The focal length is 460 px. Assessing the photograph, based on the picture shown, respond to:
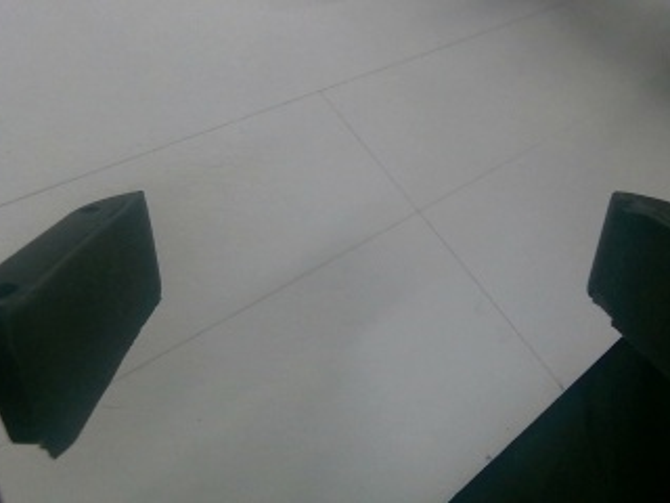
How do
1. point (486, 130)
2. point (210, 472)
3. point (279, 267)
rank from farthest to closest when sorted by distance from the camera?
point (486, 130) > point (279, 267) > point (210, 472)

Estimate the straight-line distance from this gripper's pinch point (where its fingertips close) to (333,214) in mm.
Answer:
118

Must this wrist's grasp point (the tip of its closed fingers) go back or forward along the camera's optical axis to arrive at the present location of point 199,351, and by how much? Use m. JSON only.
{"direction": "forward", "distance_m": 0.076}

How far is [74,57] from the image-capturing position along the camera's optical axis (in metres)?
0.243

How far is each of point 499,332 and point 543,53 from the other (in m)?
0.219

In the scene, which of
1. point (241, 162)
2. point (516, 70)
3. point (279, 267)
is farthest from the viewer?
point (516, 70)

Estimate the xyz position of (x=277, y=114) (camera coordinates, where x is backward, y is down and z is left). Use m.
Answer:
(-0.249, -0.075, 0.031)

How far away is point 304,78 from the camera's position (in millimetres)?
265

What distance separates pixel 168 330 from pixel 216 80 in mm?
143

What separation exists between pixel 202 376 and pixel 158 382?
16mm

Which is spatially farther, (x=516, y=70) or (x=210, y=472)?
(x=516, y=70)

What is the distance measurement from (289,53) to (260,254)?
13.6 cm

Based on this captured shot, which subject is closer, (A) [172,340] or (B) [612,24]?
(A) [172,340]

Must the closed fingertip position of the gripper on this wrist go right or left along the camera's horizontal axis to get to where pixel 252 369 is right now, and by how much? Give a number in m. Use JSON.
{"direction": "left", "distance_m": 0.040}

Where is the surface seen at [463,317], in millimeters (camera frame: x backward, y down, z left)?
(-211, 31, -60)

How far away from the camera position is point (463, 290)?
0.713 ft

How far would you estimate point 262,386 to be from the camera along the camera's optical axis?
0.181 metres

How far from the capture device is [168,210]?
0.210 m

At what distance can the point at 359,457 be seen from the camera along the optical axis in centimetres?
17.5

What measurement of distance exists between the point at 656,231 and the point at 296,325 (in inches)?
5.63

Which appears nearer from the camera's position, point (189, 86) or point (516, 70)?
point (189, 86)

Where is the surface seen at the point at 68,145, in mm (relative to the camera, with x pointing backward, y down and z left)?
(-218, -50, 127)

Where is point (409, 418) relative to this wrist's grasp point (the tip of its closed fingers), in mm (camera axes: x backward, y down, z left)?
(-78, 73, -23)

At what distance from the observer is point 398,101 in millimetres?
269

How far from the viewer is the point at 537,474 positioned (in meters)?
0.184

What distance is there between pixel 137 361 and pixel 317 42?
0.692 feet

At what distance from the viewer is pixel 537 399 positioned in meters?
0.198
